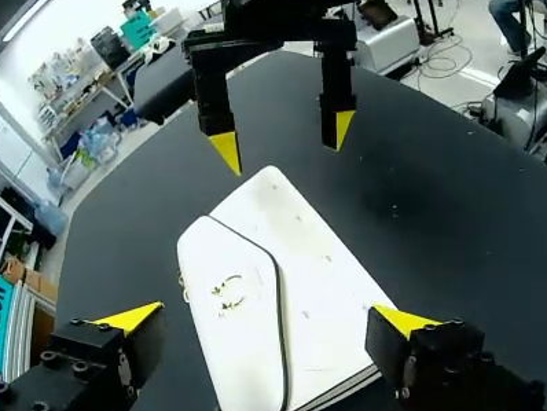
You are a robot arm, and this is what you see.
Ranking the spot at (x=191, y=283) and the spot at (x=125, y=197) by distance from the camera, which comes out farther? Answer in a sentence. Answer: The spot at (x=125, y=197), it's more distant.
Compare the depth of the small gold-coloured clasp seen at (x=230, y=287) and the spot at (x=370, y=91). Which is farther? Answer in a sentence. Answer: The spot at (x=370, y=91) is further away.
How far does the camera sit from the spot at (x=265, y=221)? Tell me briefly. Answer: Maybe 251 millimeters.
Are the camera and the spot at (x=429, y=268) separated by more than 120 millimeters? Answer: yes
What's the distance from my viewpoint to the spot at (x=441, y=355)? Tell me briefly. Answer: 63 millimeters, roughly.
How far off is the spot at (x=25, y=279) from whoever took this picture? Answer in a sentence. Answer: It's about 751 millimeters away.
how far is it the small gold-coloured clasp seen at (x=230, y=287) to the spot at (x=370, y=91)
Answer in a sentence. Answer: I get 338 millimeters.
